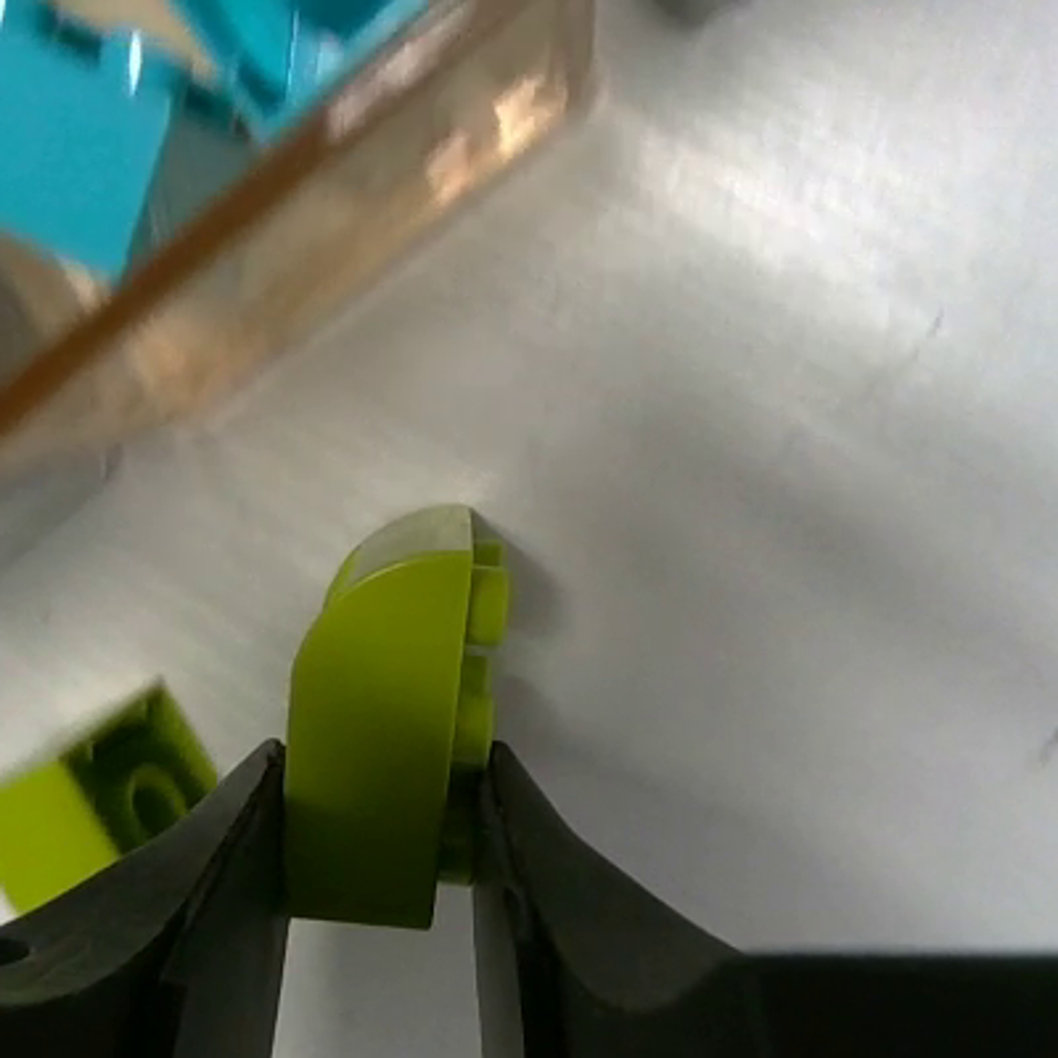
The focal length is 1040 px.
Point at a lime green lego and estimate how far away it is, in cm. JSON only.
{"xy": [390, 712], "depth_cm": 12.6}
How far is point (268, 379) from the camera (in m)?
0.143
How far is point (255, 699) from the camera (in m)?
0.157
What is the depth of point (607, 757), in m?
0.150
